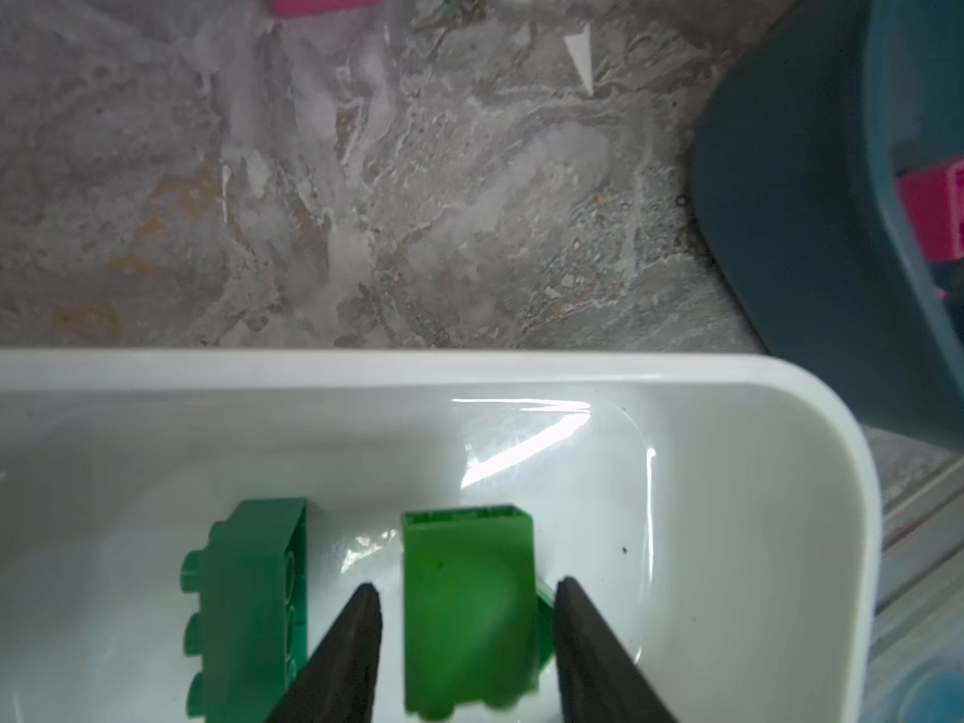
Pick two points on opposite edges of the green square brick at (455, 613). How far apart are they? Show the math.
Physical size ≈ 2.9 cm
Opposite edges: (405, 614), (537, 612)
Size in the image = √((537 − 405)² + (614 − 612)²) = 132 px
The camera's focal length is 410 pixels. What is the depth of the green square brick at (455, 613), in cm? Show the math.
Distance from the camera = focal length × physical size / size in the image = 410 × 2.9 / 132 = 9.0 cm
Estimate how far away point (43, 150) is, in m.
0.106
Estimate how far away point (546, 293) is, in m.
0.142
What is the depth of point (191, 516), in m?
0.123
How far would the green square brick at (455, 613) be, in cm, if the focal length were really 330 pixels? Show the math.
Distance from the camera = focal length × physical size / size in the image = 330 × 2.9 / 132 = 7.2 cm
